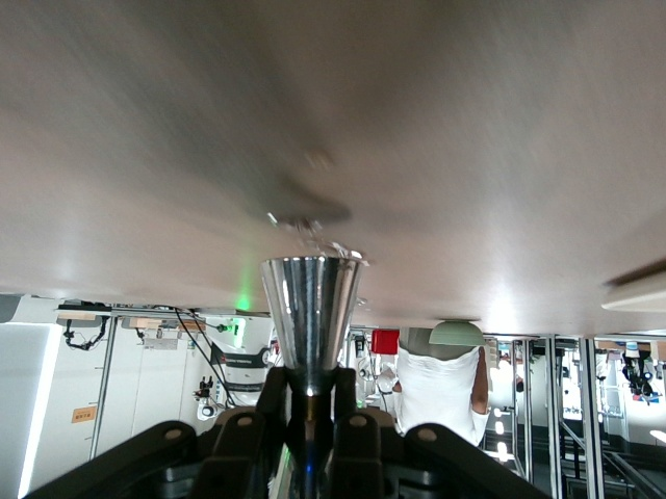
Q1. the shiny steel cone-shaped cup vs the spot at (604, 76), which is further away
Answer in a sentence.
A1. I'd go with the shiny steel cone-shaped cup.

Q2. Length of the straight line joining the spot at (428, 463) and the spot at (466, 243)? Tell me briefly.
A2. Around 11.3 centimetres.

